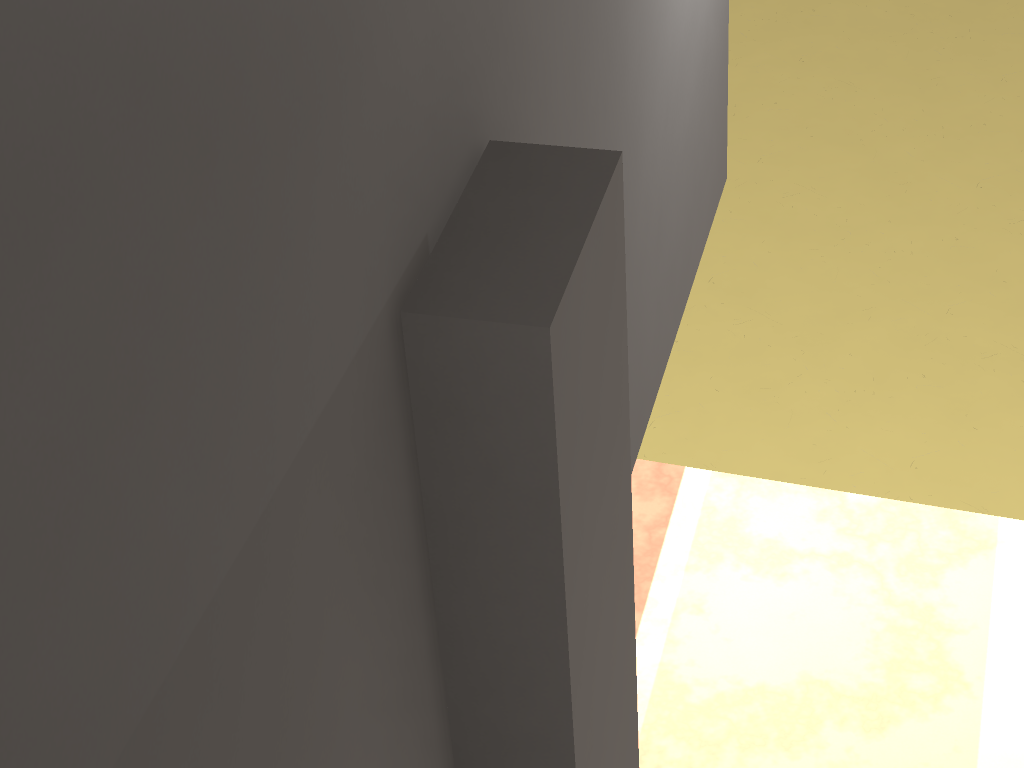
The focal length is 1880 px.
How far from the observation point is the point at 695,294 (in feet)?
6.793

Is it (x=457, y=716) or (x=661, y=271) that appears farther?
(x=661, y=271)

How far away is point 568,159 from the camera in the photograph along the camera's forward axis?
0.340 m

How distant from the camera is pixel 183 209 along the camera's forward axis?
0.222 metres

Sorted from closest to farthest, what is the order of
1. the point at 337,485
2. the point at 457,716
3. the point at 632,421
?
1. the point at 337,485
2. the point at 457,716
3. the point at 632,421

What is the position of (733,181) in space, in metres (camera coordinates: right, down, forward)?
(0.265, -0.243, 2.249)

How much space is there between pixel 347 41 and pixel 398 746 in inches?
5.23

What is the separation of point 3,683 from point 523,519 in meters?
0.145

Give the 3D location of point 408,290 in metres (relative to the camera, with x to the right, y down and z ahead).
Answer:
(-0.017, -0.016, 0.313)

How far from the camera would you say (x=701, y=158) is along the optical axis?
60.6 centimetres

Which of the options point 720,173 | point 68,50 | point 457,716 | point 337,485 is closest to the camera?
point 68,50

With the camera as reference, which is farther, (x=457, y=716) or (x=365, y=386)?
(x=457, y=716)

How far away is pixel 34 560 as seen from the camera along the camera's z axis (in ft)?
0.644

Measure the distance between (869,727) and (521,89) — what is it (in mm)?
300

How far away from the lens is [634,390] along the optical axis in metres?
0.533

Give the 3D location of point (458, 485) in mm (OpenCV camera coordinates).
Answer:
(-9, 18, 326)

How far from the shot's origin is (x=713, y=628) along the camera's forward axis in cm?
63.3

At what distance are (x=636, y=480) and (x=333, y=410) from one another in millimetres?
420

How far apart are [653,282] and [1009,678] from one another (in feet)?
0.604

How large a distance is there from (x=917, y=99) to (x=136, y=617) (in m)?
2.258

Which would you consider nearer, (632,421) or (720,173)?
(632,421)

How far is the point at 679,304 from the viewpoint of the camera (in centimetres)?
59.5

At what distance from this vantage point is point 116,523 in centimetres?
21.4
